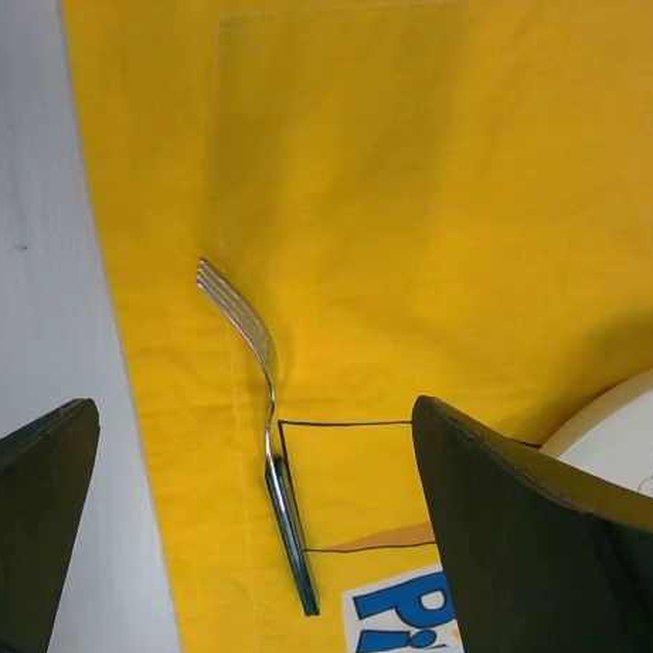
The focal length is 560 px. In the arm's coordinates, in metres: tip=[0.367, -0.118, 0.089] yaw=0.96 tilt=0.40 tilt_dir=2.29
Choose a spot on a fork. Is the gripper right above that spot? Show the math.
Fork: at (224, 296)
Going straight down, the gripper lands at: (236, 308)
Gap right in the image: about -0.005 m
Gap up in the image: about 0.005 m
Image right, in the arm's axes = (cos(yaw), sin(yaw)) = (cos(0.96), sin(0.96)) = (0.574, 0.819)
Image up, in the arm's axes = (-sin(yaw), cos(yaw)) = (-0.819, 0.574)
Move = gap right * image right + gap up * image up = -0.005 * (0.574, 0.819) + 0.005 * (-0.819, 0.574) = (-0.007, -0.001) m
Target = tip + move = (0.367, -0.118) + (-0.007, -0.001) = (0.360, -0.119) m
Length of the move = sqrt((-0.007)^2 + (-0.001)^2) = 0.007 m
Lined up (within 0.02 m)? 0.007 < 0.02, so yes
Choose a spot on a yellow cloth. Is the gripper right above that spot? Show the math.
Yellow cloth: at (442, 190)
Going straight down, the gripper lands at: (236, 308)
Gap right in the image: about 0.073 m
Gap up in the image: about 0.042 m
Image right, in the arm's axes = (cos(yaw), sin(yaw)) = (cos(0.96), sin(0.96)) = (0.574, 0.819)
Image up, in the arm's axes = (-sin(yaw), cos(yaw)) = (-0.819, 0.574)
Move = gap right * image right + gap up * image up = 0.073 * (0.574, 0.819) + 0.042 * (-0.819, 0.574) = (0.008, 0.084) m
Target = tip + move = (0.367, -0.118) + (0.008, 0.084) = (0.375, -0.034) m
Length of the move = sqrt(0.008^2 + 0.084^2) = 0.084 m
Lined up (within 0.02 m)? 0.084 >= 0.02, so no
